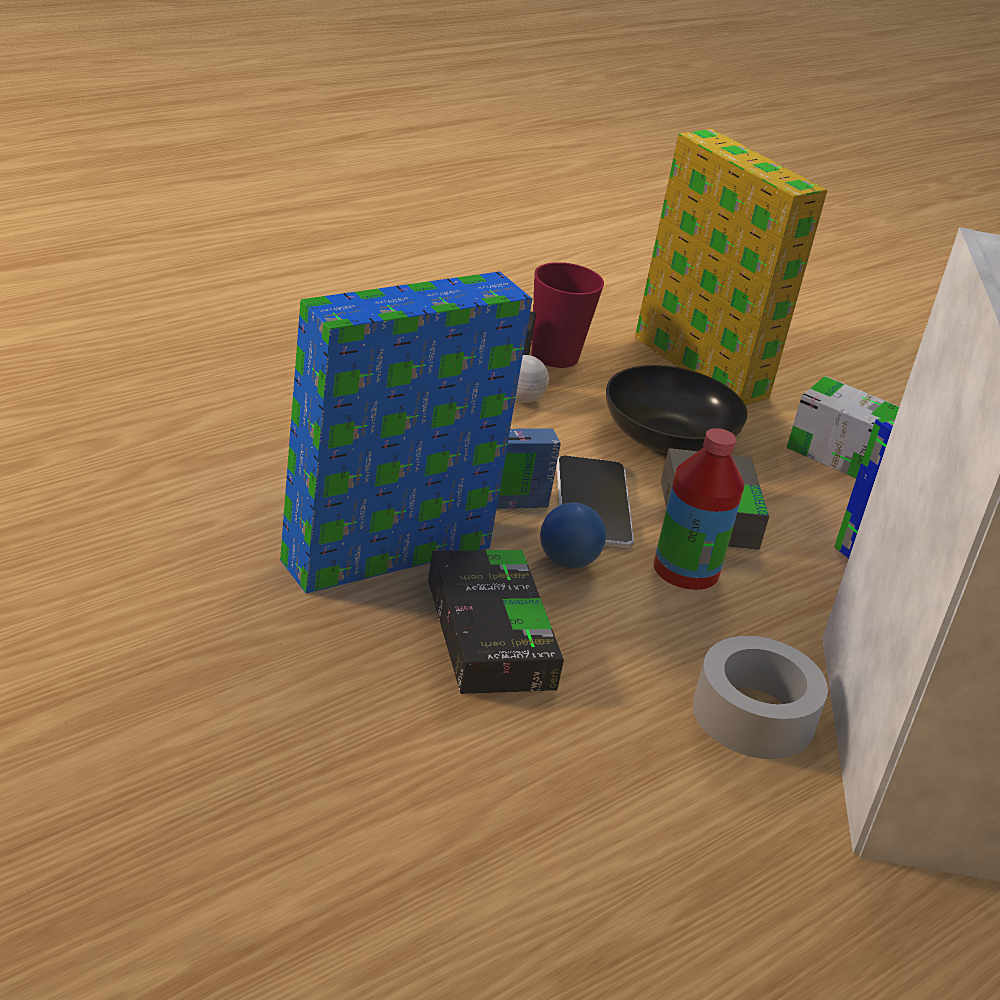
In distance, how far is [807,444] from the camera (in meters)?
1.80

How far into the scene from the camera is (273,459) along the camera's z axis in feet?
5.39

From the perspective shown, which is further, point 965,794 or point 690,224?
point 690,224

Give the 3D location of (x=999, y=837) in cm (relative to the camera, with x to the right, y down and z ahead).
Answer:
(40.7, 27.5, 124.6)

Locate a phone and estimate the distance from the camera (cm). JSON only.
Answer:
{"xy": [598, 494], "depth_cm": 166.2}

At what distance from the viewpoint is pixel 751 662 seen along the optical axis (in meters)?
1.42

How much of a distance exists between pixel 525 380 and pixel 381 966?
0.83 m

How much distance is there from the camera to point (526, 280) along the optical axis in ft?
6.89

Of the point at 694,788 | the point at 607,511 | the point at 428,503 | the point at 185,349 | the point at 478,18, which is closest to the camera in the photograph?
the point at 694,788

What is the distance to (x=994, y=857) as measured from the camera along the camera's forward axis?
1258 millimetres

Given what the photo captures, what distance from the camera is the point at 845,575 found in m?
1.47

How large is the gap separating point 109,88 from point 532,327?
103.5 centimetres

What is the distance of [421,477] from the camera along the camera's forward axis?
4.774 feet

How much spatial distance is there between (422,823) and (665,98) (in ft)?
6.32

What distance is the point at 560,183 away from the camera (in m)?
2.41

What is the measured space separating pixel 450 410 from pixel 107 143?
1112 millimetres

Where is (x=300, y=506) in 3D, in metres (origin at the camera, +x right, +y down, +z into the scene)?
(-0.186, 0.006, 1.427)

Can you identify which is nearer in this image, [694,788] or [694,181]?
[694,788]
